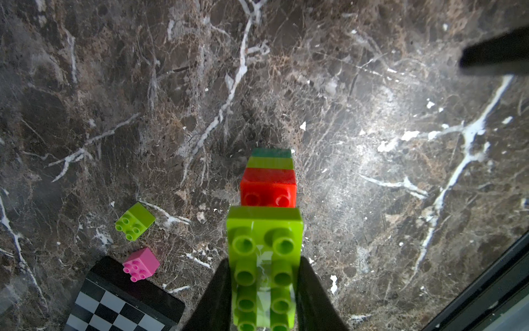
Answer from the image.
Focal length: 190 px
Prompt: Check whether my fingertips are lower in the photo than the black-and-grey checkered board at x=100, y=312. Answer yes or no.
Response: No

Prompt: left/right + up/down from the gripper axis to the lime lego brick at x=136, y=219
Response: Left by 0.150 m; down by 0.074 m

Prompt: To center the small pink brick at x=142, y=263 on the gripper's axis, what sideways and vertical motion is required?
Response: Left by 0.158 m; down by 0.141 m

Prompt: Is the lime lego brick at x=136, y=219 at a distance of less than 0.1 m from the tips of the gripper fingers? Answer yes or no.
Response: No

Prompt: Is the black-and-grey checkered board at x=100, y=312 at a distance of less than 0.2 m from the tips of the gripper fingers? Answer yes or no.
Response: No

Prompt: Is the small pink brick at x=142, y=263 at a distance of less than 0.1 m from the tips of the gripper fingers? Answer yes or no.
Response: No

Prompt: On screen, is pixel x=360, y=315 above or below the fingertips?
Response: Below

